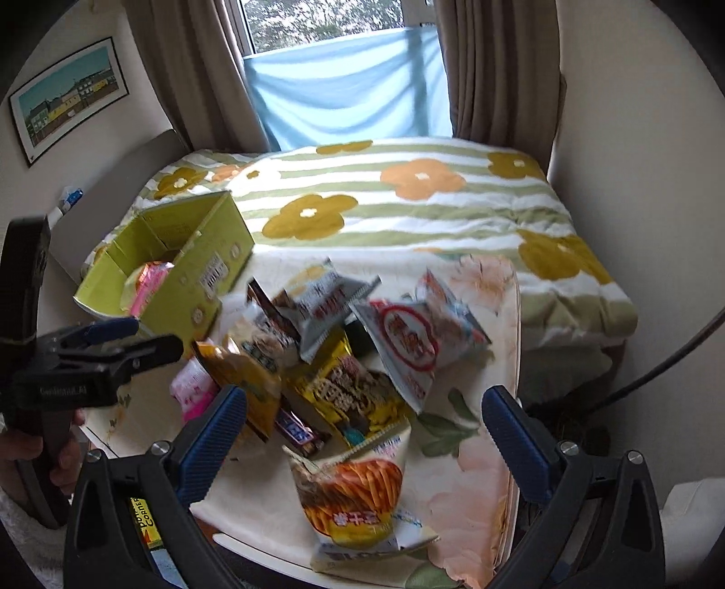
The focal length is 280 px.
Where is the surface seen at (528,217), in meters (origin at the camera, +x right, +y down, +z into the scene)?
(0.478, -0.269, 0.675)

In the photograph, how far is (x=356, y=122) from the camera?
1.28 m

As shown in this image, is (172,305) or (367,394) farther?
(172,305)

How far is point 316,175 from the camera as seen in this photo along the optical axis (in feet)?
3.23

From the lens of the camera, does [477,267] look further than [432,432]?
Yes

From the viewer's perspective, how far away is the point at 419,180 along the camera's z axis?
86.1cm

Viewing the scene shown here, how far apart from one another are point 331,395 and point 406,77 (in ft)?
4.89

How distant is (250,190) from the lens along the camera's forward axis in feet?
3.33

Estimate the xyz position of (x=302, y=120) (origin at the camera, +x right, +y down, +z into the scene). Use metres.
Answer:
(-0.349, -1.092, 1.310)

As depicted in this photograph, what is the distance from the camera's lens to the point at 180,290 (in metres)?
0.30

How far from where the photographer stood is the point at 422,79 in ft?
3.33

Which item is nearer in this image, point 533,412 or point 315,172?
point 533,412

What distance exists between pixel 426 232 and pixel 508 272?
0.40 m

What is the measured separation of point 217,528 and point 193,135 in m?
1.89

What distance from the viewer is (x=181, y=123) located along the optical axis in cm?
113.9

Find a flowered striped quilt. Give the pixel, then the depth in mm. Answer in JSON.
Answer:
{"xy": [408, 204], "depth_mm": 794}

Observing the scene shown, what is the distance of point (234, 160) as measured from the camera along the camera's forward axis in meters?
1.29

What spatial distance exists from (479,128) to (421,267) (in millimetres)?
1128
